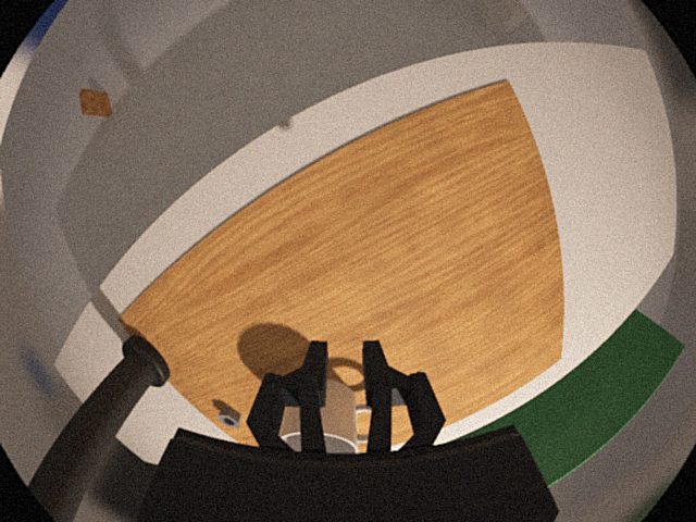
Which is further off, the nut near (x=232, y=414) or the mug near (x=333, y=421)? nut
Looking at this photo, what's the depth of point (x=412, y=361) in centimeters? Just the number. 25.5
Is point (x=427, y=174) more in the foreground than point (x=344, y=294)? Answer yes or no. Yes.
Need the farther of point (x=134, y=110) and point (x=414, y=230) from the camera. point (x=134, y=110)
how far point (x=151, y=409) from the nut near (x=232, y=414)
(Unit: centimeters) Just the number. 25.5
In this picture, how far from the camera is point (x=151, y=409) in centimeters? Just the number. 32.2
